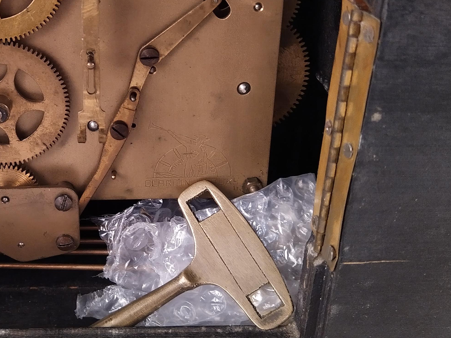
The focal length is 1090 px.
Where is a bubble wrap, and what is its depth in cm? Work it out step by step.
Location: (171, 251)
Edge pixels: (78, 299), (311, 218)
Apparent size = sqrt((311 - 78)**2 + (299 - 218)**2) = 247 px
Real size ~ 8.4 cm
Distance from the camera = focal length * real size / apparent size = 1090 * 8.4 / 247 = 37.1 cm
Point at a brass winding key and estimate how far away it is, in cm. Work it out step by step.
Location: (219, 266)
Edge pixels: (91, 326), (270, 256)
Apparent size = sqrt((270 - 91)**2 + (326 - 256)**2) = 192 px
Real size ~ 6.1 cm
Distance from the camera = focal length * real size / apparent size = 1090 * 6.1 / 192 = 34.6 cm
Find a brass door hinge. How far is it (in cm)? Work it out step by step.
Location: (342, 127)
Edge pixels: (322, 259), (360, 10)
Apparent size = sqrt((360 - 322)**2 + (259 - 10)**2) = 252 px
Real size ~ 6.9 cm
Distance from the camera = focal length * real size / apparent size = 1090 * 6.9 / 252 = 29.8 cm
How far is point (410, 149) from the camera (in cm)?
29.4
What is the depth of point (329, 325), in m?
0.315
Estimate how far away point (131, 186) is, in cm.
37.0
